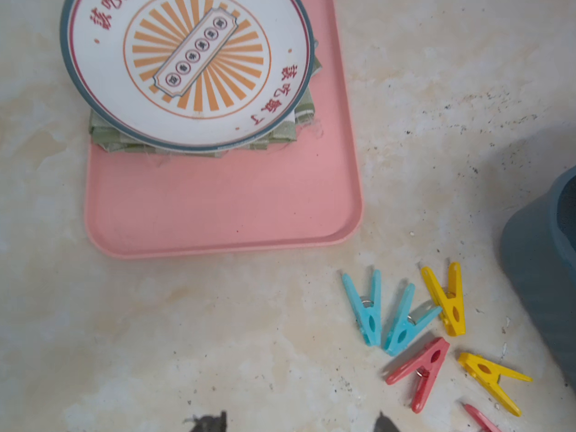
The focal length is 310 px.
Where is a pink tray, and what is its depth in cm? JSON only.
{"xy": [279, 196], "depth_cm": 26.0}
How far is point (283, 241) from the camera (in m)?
0.25
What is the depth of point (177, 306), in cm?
23.3
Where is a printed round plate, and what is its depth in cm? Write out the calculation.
Location: (188, 49)
Edge pixels: (63, 55), (312, 55)
Size in the image = 312 − 63 = 249 px
Real size ≈ 19.2 cm
Distance = focal length × real size ÷ size in the image = 310 × 19.2 ÷ 249 = 23.9 cm
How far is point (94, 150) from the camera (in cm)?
24.9
